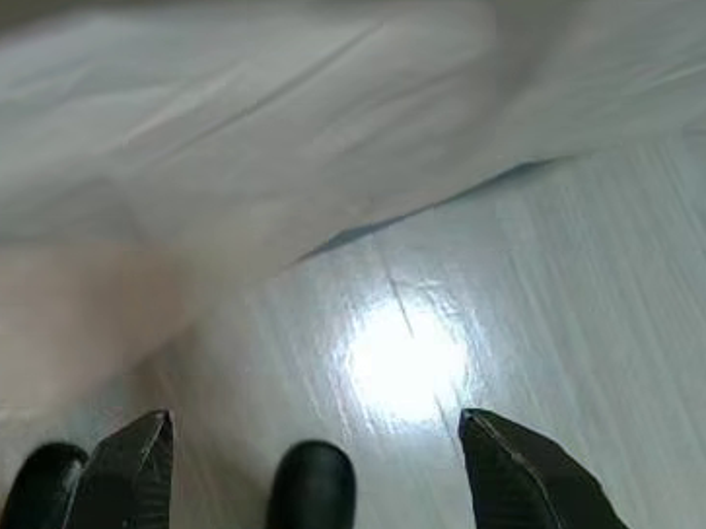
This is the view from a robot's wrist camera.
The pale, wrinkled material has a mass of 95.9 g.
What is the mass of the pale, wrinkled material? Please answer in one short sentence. The mass of the pale, wrinkled material is 95.9 g.
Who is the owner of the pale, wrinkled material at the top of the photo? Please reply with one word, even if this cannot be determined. Unknown
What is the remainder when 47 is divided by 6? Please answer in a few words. The remainder is 5
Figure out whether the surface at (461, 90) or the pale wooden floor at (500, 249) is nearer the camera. The surface at (461, 90).
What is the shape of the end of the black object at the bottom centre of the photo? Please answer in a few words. Smooth and rounded
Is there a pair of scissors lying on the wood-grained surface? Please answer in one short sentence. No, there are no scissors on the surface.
